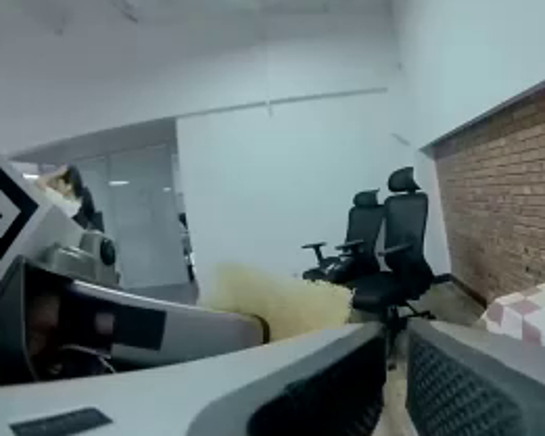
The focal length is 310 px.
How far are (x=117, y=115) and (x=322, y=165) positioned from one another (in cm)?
233.1

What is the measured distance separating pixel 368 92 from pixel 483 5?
1898 mm

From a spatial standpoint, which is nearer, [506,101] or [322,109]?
[506,101]

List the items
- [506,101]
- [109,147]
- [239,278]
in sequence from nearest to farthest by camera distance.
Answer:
[239,278] → [506,101] → [109,147]

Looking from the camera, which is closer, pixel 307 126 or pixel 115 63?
pixel 307 126

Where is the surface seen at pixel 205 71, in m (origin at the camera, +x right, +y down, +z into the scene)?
(-0.780, -1.512, 3.305)

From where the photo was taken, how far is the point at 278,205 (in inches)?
129.80

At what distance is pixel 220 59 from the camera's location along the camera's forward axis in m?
3.267

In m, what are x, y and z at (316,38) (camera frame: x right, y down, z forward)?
(0.368, -1.899, 3.059)

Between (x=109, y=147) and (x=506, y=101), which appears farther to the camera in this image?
(x=109, y=147)

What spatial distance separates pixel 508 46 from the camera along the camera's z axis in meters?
0.997

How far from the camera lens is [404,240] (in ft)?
6.857

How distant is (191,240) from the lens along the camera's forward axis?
3.514 meters

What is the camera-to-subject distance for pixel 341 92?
10.006 ft

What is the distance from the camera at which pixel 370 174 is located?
10.062ft

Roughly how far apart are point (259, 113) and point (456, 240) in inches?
92.21

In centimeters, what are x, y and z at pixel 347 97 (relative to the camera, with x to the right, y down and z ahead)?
(72.2, -124.2, 304.6)

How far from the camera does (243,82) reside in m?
3.250

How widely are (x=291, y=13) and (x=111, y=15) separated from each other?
2.133m

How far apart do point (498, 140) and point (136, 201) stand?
379.4 cm

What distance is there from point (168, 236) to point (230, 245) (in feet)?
2.926

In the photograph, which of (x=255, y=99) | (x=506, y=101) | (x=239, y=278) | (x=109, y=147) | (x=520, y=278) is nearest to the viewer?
(x=239, y=278)

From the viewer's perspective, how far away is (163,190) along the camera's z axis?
3804mm
